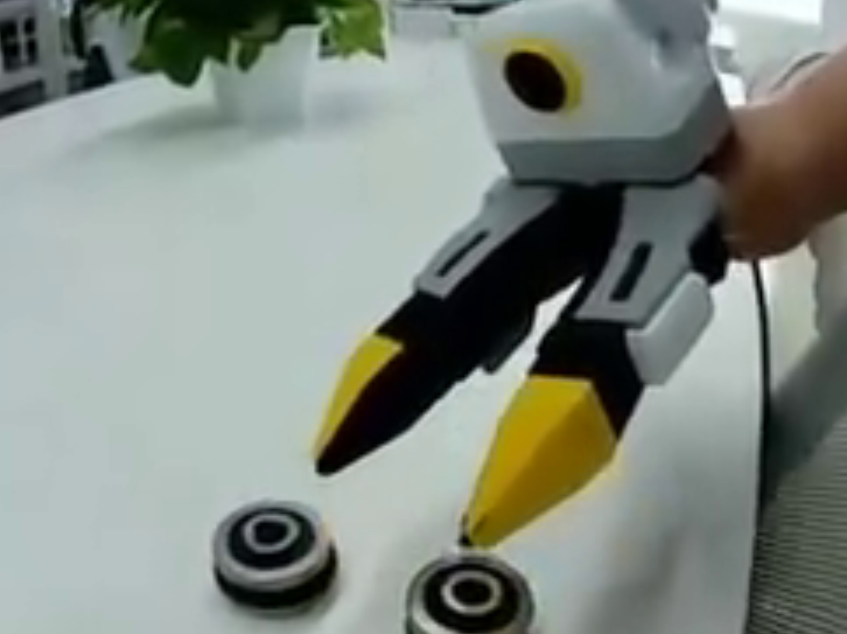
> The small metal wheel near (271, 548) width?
4.1 cm
